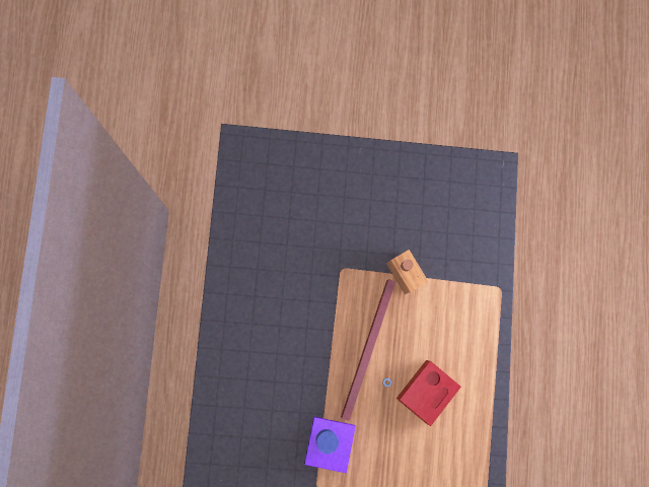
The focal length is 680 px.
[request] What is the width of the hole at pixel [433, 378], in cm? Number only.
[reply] 2.3
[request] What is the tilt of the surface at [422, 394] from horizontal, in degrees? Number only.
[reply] 0
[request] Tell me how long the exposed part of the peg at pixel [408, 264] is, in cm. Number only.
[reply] 1.8
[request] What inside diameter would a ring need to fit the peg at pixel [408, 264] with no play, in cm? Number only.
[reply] 1.7
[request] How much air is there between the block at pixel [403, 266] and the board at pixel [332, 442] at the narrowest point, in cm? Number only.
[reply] 22.9
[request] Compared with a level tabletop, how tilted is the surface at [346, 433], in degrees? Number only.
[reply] 0
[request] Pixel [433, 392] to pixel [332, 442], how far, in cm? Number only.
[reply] 18.1
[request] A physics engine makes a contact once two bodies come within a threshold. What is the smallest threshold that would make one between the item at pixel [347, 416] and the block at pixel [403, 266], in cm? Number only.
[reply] 0.6
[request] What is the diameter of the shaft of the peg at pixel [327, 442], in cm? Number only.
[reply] 3.4
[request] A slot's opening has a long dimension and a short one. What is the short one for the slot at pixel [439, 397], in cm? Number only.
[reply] 1.3
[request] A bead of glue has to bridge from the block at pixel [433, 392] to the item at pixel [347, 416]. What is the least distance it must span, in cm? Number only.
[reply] 6.4
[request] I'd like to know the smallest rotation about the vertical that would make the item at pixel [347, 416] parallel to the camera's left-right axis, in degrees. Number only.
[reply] 71
